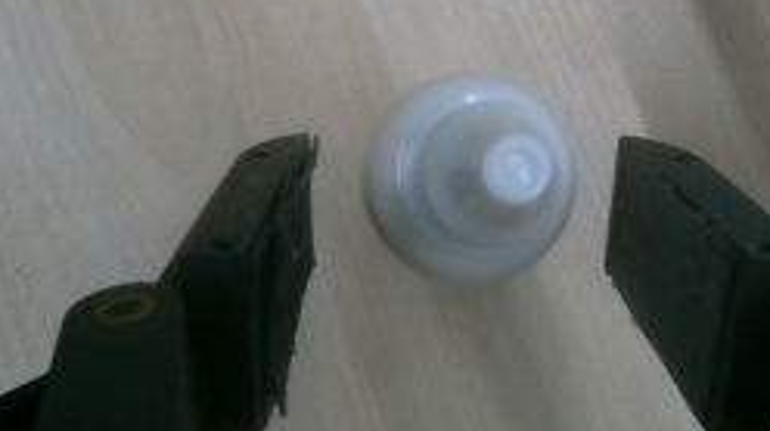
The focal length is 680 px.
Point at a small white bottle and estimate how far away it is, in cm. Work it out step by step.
Position in the image: (473, 175)
Edge pixels: (364, 178), (572, 178)
Span in pixels = 572 - 364 = 208 px
Actual span ≈ 4.3 cm
Distance = focal length · actual span / span in pixels = 680 · 4.3 / 208 = 14.1 cm
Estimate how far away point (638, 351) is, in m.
0.143
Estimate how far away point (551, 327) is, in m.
0.143
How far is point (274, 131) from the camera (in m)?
0.143
